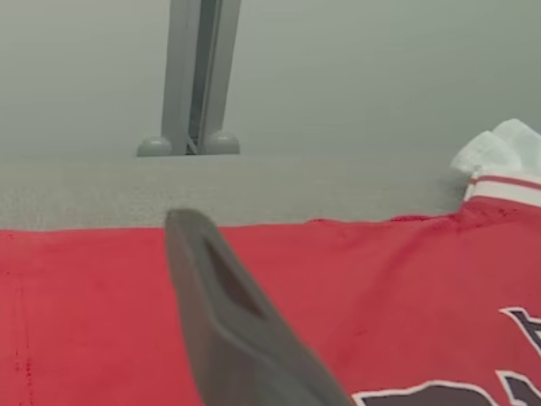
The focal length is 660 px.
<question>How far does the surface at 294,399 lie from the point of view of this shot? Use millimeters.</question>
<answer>77</answer>
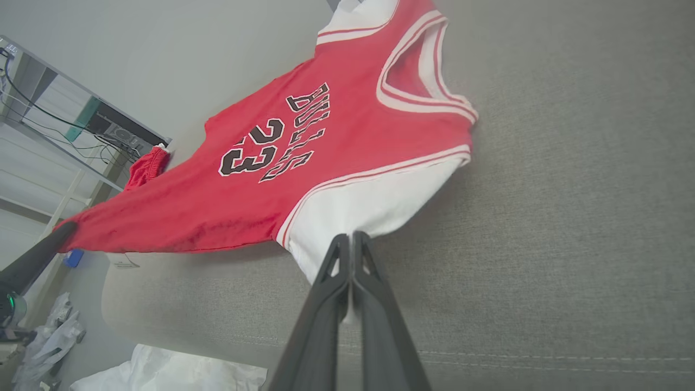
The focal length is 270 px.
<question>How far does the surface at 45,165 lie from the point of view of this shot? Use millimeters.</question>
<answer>2135</answer>
